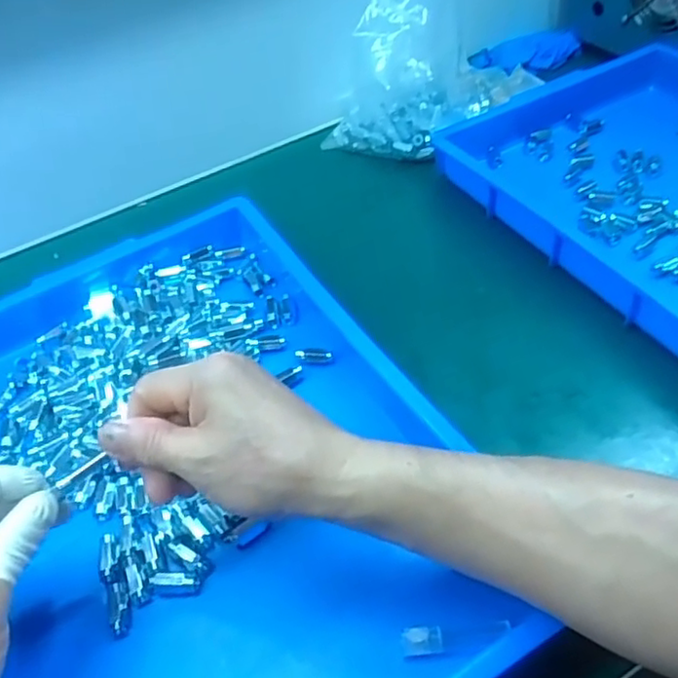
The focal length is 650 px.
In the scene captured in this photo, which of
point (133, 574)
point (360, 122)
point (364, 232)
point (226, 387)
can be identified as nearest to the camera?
point (226, 387)

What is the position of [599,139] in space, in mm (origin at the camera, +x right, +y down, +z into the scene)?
(250, -191, 622)

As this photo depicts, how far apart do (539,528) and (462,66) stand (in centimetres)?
54.5

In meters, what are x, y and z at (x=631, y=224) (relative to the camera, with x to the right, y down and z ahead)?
(0.239, -0.093, 0.530)

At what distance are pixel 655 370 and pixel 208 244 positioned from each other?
1.203ft

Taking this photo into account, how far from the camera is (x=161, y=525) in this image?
0.40m

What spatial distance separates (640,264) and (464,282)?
135mm

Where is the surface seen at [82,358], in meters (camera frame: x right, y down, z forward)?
(-0.194, 0.015, 0.490)

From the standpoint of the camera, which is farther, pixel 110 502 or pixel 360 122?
pixel 360 122

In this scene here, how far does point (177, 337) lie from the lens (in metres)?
0.49

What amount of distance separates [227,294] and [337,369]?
4.88 inches

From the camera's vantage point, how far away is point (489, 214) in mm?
571

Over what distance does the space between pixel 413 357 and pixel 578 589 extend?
0.754ft

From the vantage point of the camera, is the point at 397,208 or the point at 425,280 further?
the point at 397,208

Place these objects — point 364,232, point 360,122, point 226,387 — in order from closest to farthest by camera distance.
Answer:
1. point 226,387
2. point 364,232
3. point 360,122

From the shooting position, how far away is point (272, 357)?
0.49 m

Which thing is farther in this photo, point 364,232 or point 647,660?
point 364,232

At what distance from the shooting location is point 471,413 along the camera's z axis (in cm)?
43.9

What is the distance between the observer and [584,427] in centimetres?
42.4

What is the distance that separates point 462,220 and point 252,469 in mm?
366

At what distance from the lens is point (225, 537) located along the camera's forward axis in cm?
39.1

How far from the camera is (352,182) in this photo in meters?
0.66

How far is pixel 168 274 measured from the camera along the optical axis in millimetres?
551
